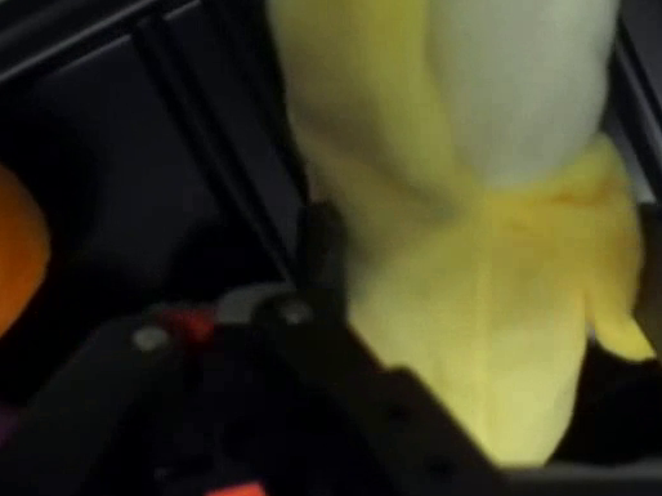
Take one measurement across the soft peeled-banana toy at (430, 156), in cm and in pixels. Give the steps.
True span ~ 5.4 cm
Edge pixels: (306, 165), (611, 145)
Apparent span = sqrt((611 - 306)**2 + (165 - 145)**2) = 306 px
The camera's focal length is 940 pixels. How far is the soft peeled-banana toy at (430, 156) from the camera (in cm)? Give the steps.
Distance = focal length * true span / apparent span = 940 * 5.4 / 306 = 16.6 cm
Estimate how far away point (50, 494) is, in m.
0.09
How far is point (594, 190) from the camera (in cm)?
16.2
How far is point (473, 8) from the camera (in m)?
0.15
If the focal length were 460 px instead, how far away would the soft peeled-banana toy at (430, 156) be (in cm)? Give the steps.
Distance = focal length * true span / apparent span = 460 * 5.4 / 306 = 8.1 cm
